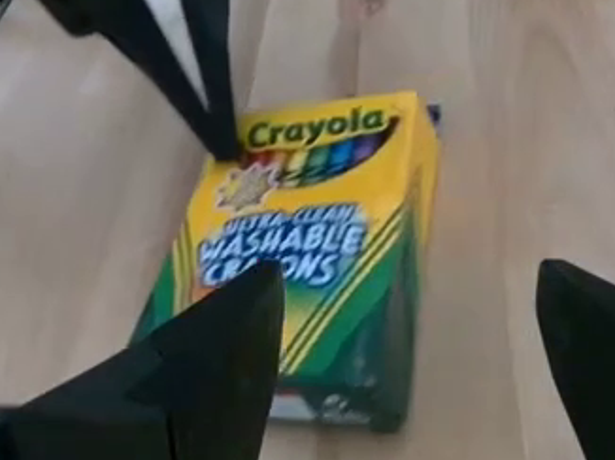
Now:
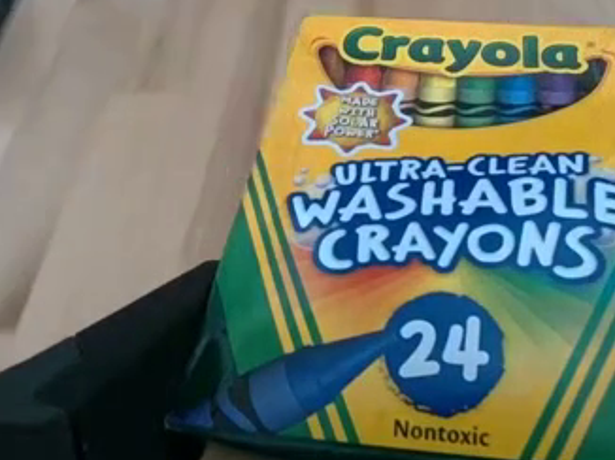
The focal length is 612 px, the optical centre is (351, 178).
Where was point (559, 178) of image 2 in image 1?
moved
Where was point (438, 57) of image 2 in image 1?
moved
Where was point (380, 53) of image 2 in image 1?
moved
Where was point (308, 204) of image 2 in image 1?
moved
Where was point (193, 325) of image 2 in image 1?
on the gripper
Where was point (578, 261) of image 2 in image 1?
moved
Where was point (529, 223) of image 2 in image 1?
moved
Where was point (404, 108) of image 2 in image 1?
moved
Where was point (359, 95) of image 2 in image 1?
moved
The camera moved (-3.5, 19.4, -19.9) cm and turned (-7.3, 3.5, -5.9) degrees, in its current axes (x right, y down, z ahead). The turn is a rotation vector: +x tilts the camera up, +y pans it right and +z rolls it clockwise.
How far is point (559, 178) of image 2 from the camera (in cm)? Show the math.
Match in image 1: it moved, so can't triangulate
Depth by eye ≈ 9.4 cm
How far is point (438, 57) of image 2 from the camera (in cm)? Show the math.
Match in image 1: it moved, so can't triangulate
Depth by eye ≈ 11.8 cm
